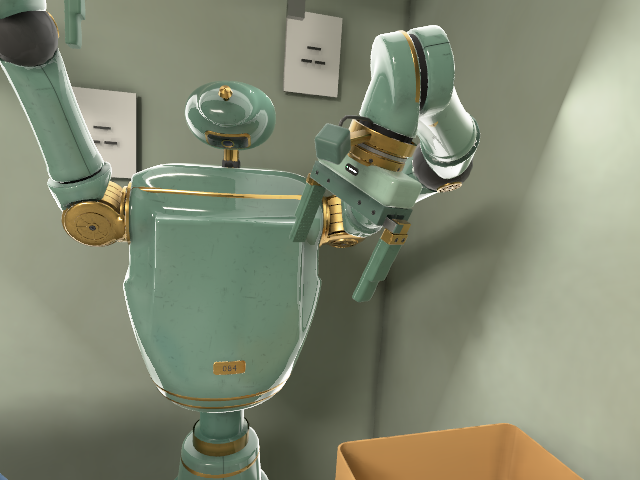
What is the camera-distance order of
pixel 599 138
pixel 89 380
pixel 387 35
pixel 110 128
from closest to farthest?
1. pixel 387 35
2. pixel 599 138
3. pixel 110 128
4. pixel 89 380

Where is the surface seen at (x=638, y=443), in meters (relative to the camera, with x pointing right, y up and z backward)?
(0.459, -0.293, -0.622)

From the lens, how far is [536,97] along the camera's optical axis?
32.29 inches

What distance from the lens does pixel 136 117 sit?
3.752 ft

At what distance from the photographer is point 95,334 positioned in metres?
1.209

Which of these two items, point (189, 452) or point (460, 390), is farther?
point (460, 390)

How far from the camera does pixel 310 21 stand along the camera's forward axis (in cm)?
121.8

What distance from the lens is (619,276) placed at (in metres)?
0.654

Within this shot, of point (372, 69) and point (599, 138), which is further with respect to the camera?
point (599, 138)

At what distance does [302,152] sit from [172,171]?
555mm

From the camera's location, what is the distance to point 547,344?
0.784m

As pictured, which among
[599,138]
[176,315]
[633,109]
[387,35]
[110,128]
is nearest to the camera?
[387,35]

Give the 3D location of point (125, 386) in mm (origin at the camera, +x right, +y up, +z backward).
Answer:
(-566, -426, -1255)

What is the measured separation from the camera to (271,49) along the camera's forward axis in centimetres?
122.0

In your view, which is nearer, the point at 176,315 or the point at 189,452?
the point at 176,315

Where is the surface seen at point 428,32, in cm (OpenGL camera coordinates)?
(9.6, 18.3, -38.0)

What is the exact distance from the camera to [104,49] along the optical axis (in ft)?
3.630

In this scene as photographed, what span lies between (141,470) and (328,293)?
77.8 centimetres

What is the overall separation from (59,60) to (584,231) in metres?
0.869

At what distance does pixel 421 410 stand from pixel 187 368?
2.313ft

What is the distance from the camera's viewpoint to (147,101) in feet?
3.783

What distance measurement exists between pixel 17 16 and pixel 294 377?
1156mm

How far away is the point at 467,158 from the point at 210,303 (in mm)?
515
